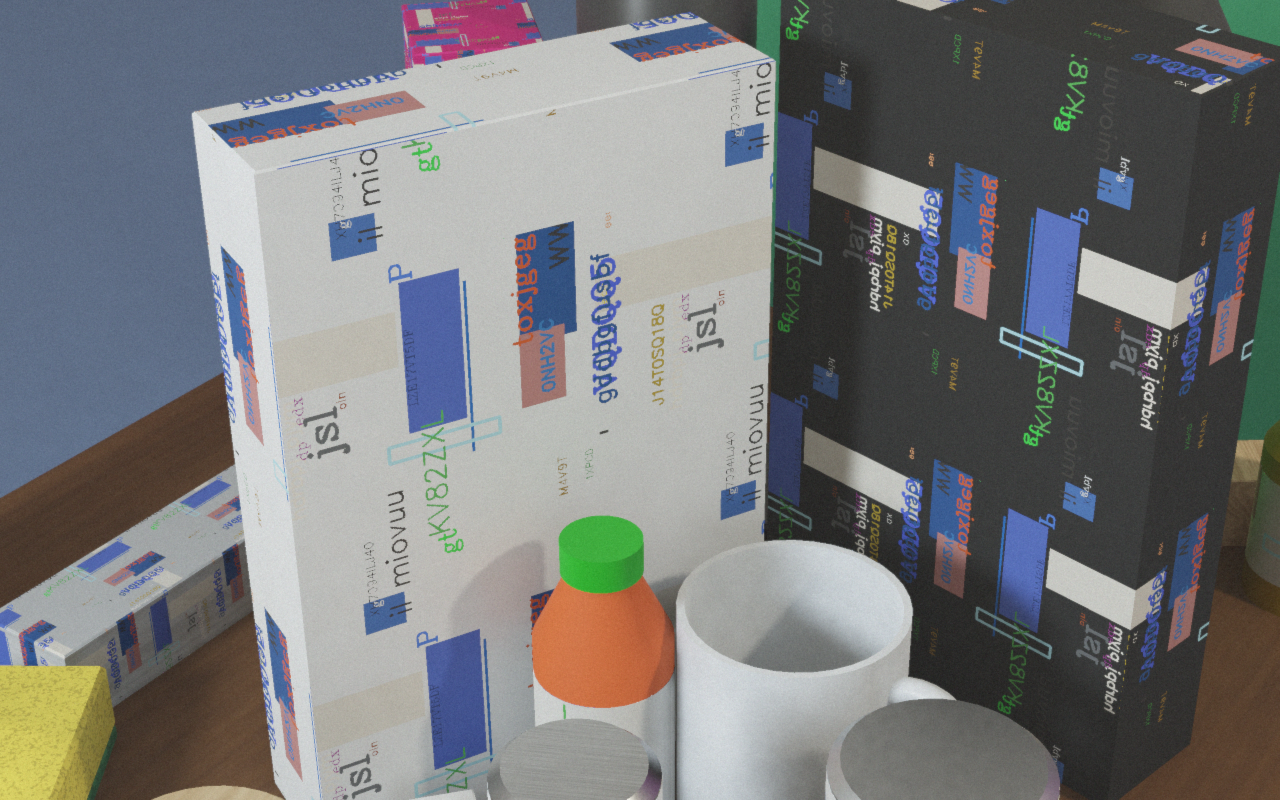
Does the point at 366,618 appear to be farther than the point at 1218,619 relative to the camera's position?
No

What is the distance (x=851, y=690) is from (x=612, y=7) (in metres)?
0.39

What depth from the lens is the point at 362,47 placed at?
150.73 inches

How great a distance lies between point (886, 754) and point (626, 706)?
0.11m

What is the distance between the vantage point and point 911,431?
0.81 meters

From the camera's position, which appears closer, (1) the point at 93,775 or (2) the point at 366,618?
(2) the point at 366,618

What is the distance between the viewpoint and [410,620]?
748 mm

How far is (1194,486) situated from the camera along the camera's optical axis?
75.7cm

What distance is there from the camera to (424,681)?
0.76 meters

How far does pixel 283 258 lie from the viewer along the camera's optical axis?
2.157 feet

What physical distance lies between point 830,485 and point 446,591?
0.614ft

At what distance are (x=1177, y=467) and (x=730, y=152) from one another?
0.20 metres

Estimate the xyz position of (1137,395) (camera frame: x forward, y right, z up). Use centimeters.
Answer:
(72.2, 17.3, 0.2)

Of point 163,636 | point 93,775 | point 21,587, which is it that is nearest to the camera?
point 93,775

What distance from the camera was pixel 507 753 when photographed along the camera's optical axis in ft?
2.07

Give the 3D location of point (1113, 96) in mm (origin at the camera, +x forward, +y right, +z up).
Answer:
(685, 156, 100)

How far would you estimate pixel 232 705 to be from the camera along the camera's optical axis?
2.849 feet
